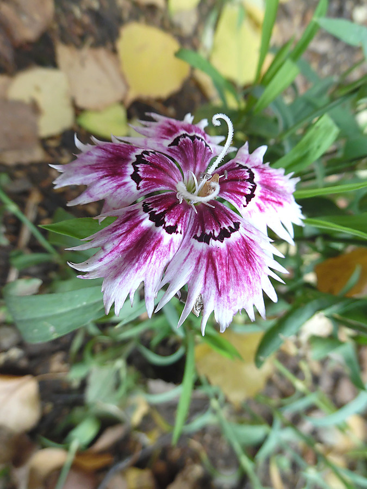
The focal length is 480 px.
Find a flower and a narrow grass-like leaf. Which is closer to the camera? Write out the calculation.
Flower: at (184, 218), depth ~ 7.7 cm
Narrow grass-like leaf: at (186, 388), depth ~ 9.8 cm
Comparison: 7.7 < 9.8
Closer to the camera: flower
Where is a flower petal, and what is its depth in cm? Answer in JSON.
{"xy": [221, 266], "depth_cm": 7.3}
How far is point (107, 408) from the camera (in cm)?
13.3
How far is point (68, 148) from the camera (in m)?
0.127
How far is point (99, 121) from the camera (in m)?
0.128
